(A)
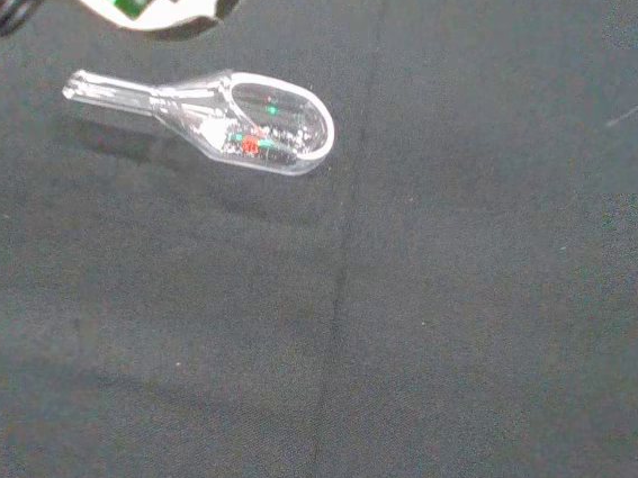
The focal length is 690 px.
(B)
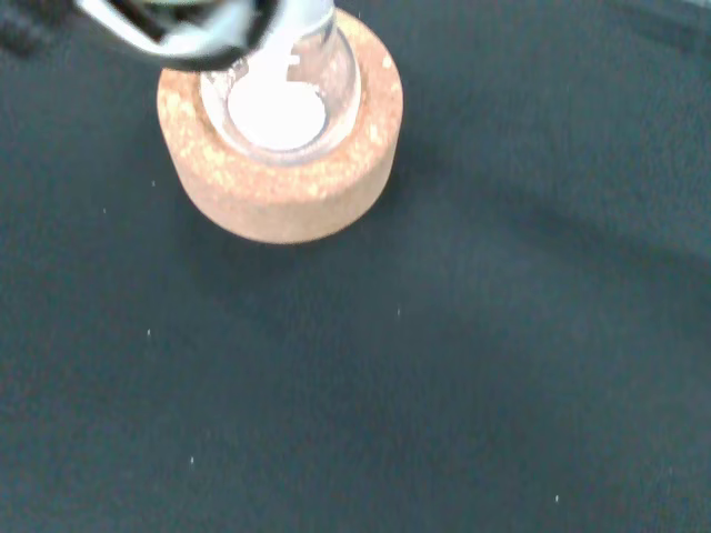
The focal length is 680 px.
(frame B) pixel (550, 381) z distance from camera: 0.221 m
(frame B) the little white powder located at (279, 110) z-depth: 0.207 m
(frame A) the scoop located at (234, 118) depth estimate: 0.287 m
